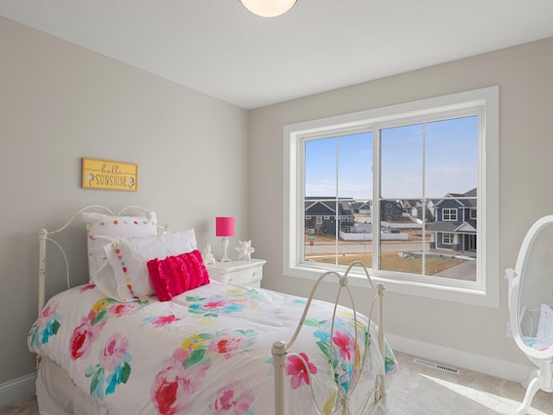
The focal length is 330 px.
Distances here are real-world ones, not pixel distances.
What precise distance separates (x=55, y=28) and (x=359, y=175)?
2938 mm

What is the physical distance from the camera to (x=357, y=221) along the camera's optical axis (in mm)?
3594

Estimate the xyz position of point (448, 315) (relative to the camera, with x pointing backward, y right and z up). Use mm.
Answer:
(-2861, 1498, -938)

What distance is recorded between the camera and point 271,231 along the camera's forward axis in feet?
13.1

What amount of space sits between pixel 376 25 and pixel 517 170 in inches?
61.9

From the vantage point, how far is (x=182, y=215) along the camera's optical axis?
3404 millimetres

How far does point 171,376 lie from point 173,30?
2.23 m

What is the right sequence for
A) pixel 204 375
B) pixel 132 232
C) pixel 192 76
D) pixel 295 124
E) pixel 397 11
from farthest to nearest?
pixel 295 124 → pixel 192 76 → pixel 132 232 → pixel 397 11 → pixel 204 375

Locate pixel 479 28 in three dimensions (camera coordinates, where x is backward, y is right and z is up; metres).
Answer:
(-2.32, 1.44, 1.27)

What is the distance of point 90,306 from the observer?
202 centimetres

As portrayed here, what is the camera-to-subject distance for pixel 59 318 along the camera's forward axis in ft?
6.87

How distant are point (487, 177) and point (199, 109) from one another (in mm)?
2842

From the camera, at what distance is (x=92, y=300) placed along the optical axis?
2066 millimetres

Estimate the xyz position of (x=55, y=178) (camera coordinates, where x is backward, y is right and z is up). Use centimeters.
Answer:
(-247, -167, 22)

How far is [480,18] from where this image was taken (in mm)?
2193

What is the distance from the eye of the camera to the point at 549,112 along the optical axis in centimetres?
246

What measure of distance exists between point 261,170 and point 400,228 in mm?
1785

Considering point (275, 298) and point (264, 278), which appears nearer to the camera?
point (275, 298)

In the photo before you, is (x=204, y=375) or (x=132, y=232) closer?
(x=204, y=375)

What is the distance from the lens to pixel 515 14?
215 cm

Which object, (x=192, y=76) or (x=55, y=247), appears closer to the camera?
(x=55, y=247)

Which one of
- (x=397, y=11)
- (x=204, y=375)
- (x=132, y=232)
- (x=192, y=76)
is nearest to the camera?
(x=204, y=375)

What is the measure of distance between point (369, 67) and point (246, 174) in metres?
1.93
